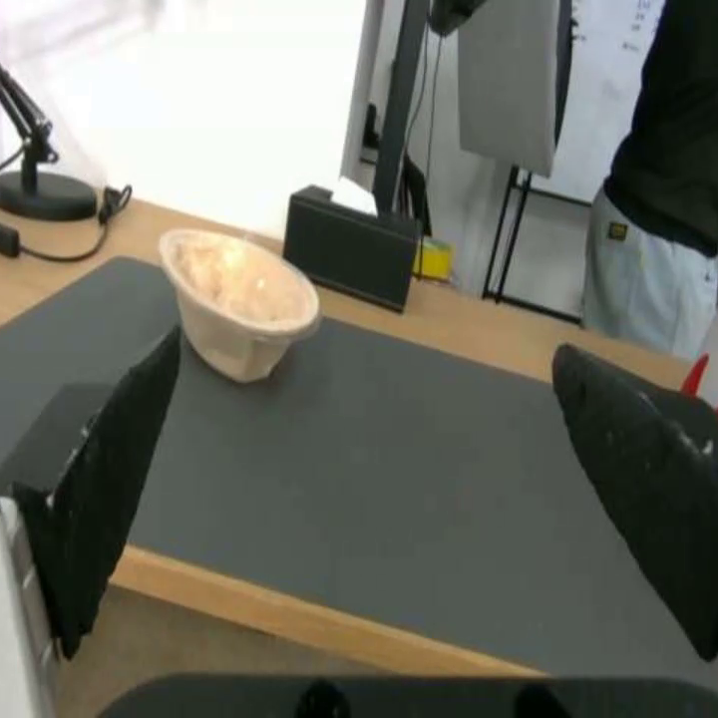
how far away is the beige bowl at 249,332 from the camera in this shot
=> 412 mm.
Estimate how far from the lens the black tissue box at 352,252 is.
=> 727 mm.
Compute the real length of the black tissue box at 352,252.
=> 193 mm.
